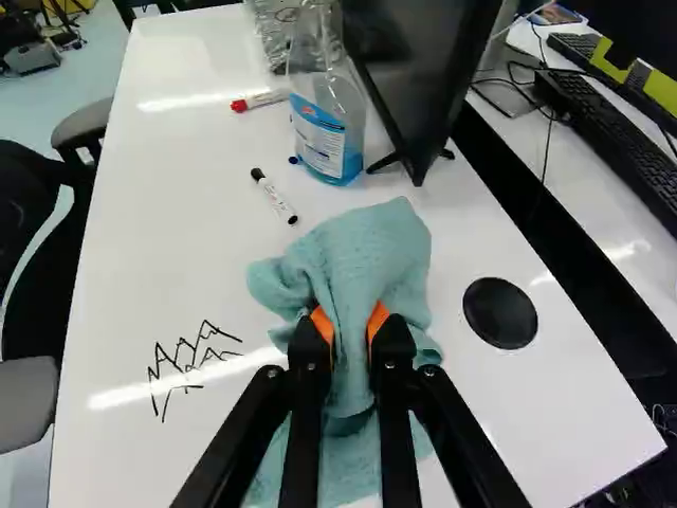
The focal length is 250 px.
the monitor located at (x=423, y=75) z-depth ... 27 centimetres.
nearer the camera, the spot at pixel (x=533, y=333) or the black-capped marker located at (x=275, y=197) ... The spot at pixel (x=533, y=333).
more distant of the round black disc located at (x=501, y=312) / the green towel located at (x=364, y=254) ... The round black disc.
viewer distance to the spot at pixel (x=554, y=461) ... 24 centimetres.
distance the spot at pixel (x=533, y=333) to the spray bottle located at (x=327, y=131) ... 35 centimetres.
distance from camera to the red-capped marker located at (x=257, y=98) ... 48 centimetres.
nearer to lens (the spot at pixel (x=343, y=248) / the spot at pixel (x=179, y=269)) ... The spot at pixel (x=343, y=248).
